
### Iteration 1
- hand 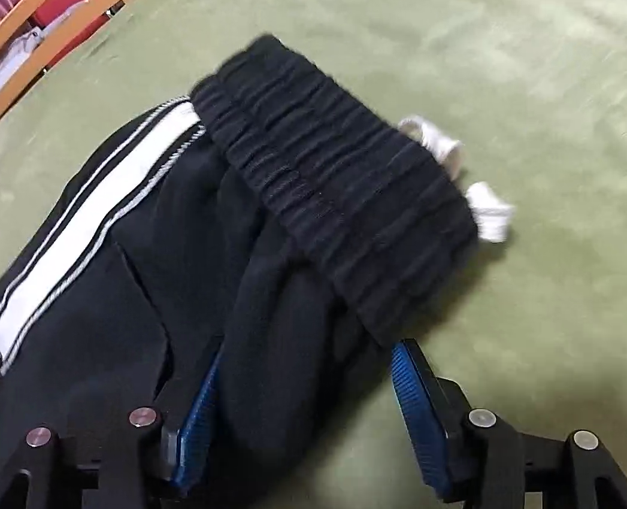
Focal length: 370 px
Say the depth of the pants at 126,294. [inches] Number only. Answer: 6.4
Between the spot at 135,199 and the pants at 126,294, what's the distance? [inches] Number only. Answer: 1.8
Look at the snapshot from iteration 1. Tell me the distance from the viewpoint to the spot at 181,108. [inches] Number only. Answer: 6.2
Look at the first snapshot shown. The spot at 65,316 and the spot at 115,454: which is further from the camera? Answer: spot at 65,316

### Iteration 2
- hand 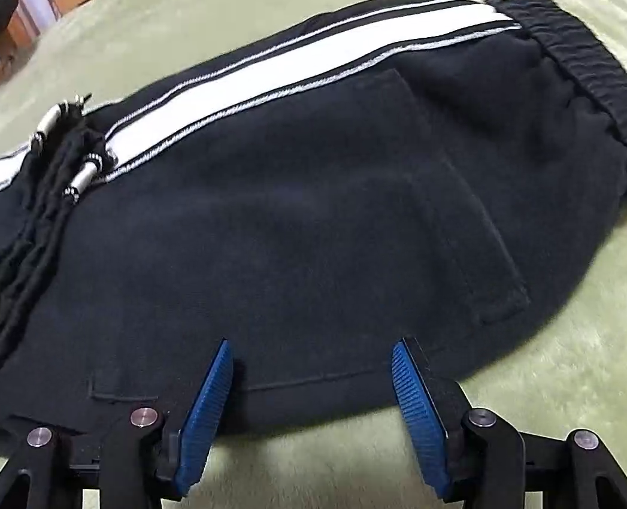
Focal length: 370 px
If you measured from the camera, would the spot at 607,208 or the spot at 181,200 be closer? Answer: spot at 607,208
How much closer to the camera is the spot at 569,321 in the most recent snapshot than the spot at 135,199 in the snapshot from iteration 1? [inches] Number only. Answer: 1.3
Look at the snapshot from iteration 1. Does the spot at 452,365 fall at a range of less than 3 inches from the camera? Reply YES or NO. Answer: NO
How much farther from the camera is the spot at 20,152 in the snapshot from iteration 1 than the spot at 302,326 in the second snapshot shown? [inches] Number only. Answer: 14.9
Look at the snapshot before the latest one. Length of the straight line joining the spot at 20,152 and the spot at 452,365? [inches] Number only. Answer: 30.1
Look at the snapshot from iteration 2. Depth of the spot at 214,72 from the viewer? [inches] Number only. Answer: 8.8
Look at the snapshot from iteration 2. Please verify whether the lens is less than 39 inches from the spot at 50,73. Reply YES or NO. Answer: YES
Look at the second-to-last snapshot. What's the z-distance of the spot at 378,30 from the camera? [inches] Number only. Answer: 9.7
